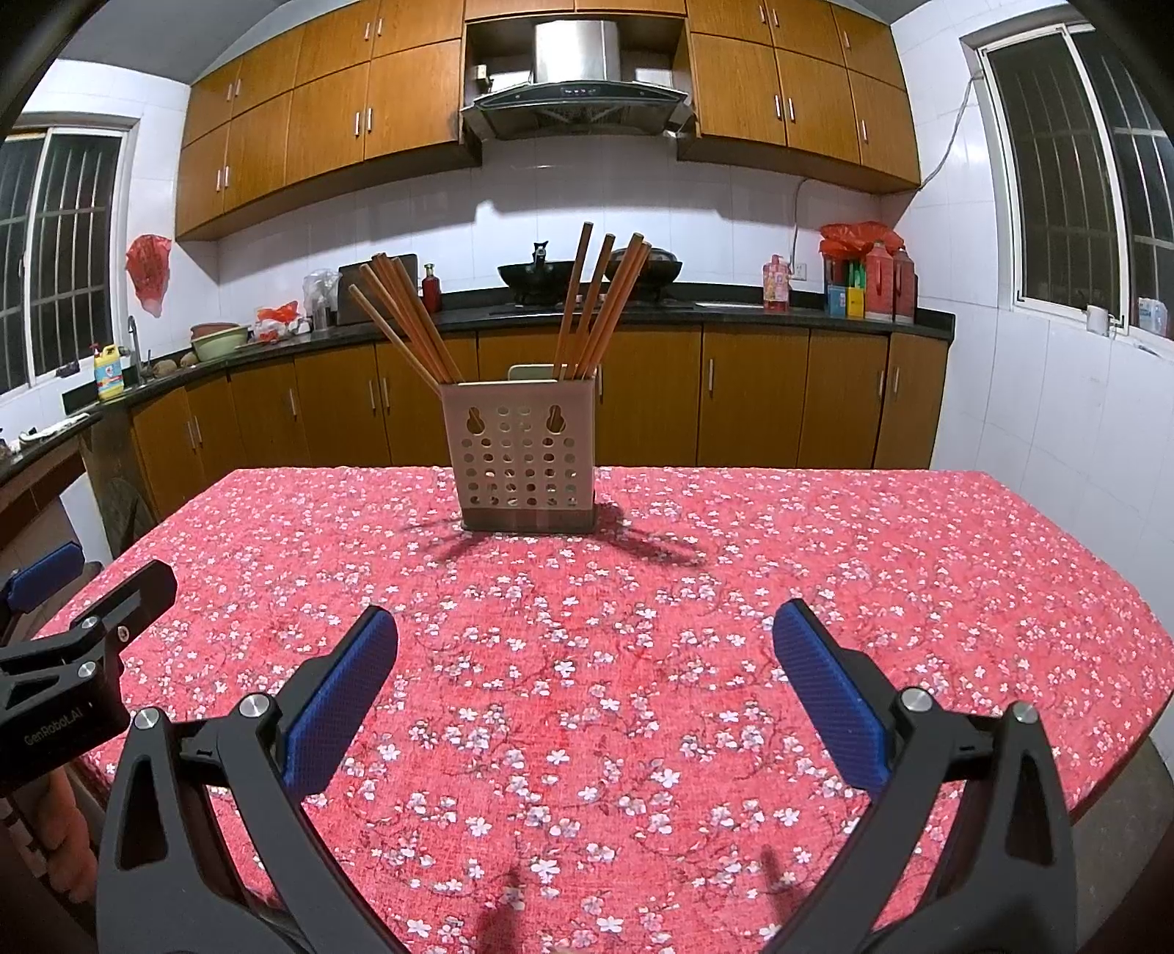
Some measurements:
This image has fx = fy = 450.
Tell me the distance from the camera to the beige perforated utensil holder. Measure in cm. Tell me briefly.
Looks like 38.3 centimeters.

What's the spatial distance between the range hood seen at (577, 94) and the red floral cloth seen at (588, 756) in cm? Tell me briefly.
roughly 183.3 centimeters

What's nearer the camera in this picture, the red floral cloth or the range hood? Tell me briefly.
Looks like the red floral cloth.

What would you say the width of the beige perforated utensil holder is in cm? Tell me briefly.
Close to 12.8 centimeters.

